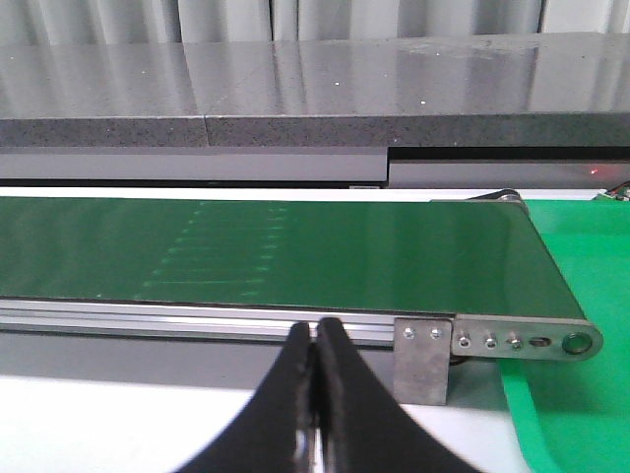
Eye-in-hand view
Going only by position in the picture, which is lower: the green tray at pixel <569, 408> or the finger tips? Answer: the green tray at pixel <569, 408>
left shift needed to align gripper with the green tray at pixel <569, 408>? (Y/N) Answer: N
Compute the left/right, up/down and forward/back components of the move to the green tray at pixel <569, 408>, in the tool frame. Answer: right: 15.7 centimeters, then down: 14.4 centimeters, then forward: 15.0 centimeters
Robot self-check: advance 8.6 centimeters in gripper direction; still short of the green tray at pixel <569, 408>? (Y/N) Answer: Y
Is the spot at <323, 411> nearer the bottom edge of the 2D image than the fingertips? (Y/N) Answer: Y
